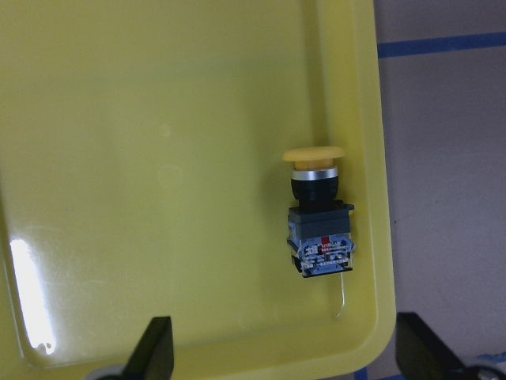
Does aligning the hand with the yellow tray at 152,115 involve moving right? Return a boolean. False
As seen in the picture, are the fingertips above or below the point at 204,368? Above.
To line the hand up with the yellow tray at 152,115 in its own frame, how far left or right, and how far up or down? 7.6 cm left / 9.6 cm up.
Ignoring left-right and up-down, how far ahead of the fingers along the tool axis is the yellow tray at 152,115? 8.0 cm.
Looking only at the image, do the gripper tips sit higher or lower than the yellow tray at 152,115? Lower.
